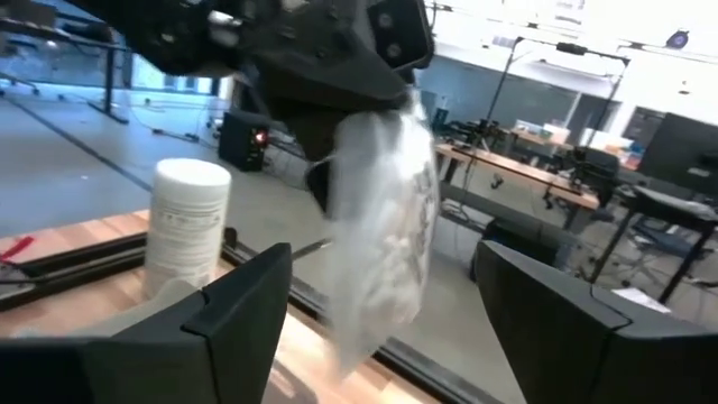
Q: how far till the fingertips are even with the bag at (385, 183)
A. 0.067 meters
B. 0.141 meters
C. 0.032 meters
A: C
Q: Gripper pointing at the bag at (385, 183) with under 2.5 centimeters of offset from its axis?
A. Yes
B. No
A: A
